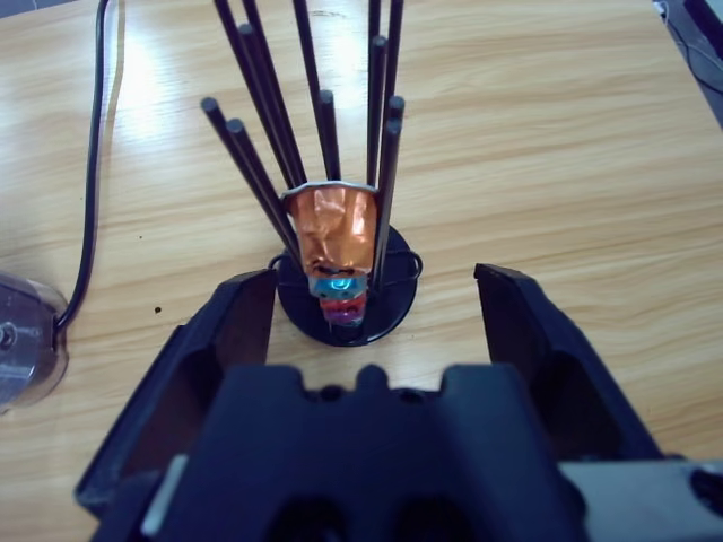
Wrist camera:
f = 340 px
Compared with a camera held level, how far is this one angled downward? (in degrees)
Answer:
Roughly 73°
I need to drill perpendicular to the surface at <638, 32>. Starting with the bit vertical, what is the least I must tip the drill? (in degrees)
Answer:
Roughly 0°
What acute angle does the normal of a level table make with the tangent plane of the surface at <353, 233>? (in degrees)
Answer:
Roughly 57°
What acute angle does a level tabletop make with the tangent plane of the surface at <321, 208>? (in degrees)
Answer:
Roughly 25°
